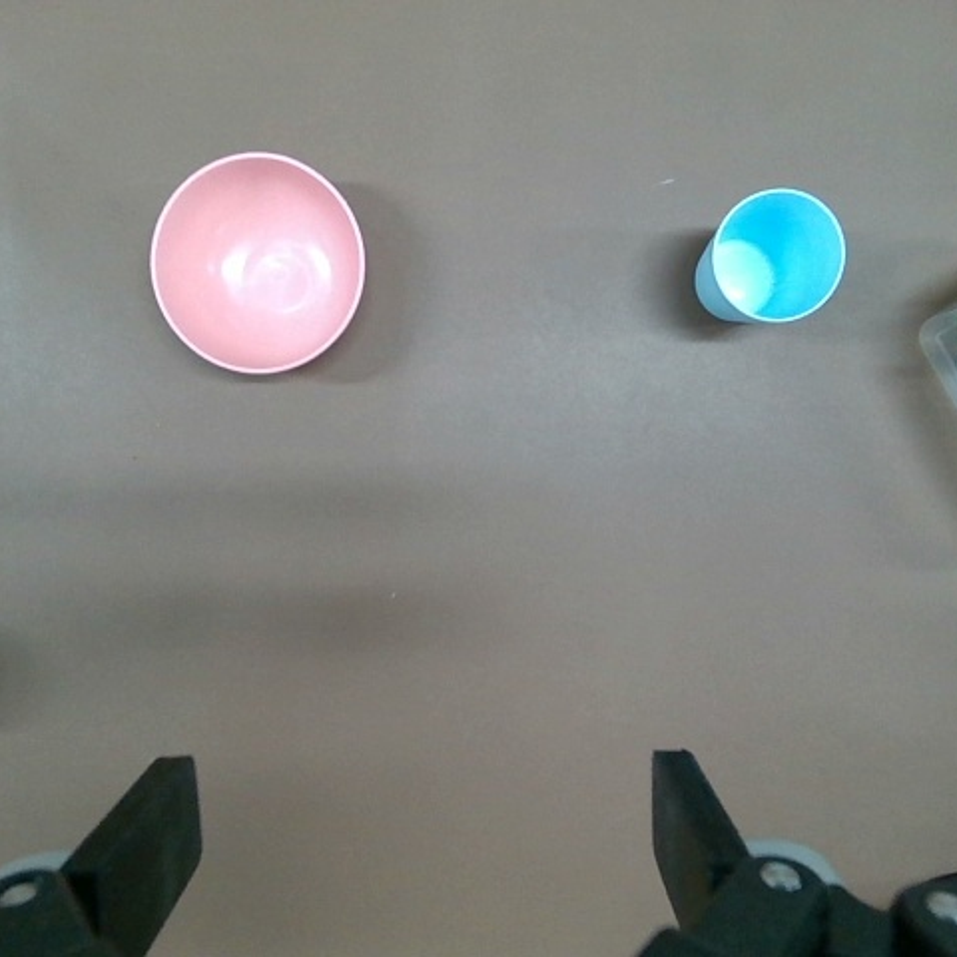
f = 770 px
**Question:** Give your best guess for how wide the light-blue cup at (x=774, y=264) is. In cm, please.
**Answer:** 8.0

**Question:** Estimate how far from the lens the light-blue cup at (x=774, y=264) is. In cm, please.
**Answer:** 50.9

